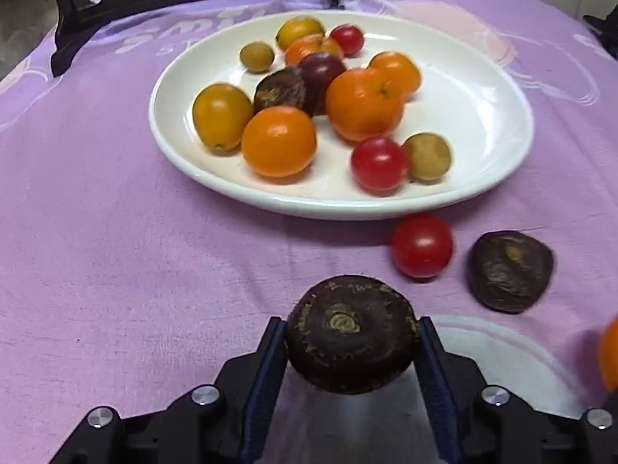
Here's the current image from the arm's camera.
**Question:** Moving the plate at (466, 99) toward the dark fruit at (352, 335): is that a move to the left or to the right in this view?
A) right
B) left
**Answer:** B

**Question:** Camera-relative depth: does the dark fruit at (352, 335) move closer or farther to get to the plate at (466, 99)?
A) farther
B) closer
**Answer:** A

**Question:** To be placed on the plate at (466, 99), does the dark fruit at (352, 335) have to go down or up in the frame?
A) up
B) down
**Answer:** A

**Question:** If the red tomato at (420, 245) stays put, does the plate at (466, 99) need a nudge closer to the camera or farther from the camera to meet it?
A) farther
B) closer
**Answer:** B

**Question:** Based on the photo, is the dark fruit at (352, 335) too wide to grip with fingers that open to 6cm?
A) No
B) Yes
**Answer:** A

